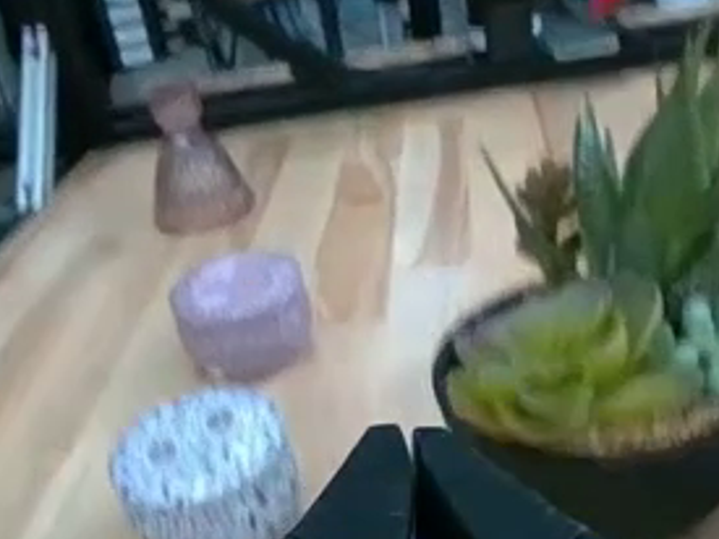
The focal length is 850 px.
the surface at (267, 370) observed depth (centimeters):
38.2
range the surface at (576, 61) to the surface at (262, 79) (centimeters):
26.2
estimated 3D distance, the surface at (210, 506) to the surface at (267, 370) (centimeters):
12.1
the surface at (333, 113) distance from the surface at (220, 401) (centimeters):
44.0
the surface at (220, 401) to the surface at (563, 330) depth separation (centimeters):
6.2
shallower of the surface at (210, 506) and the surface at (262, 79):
surface at (210, 506)
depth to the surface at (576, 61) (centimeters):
67.4
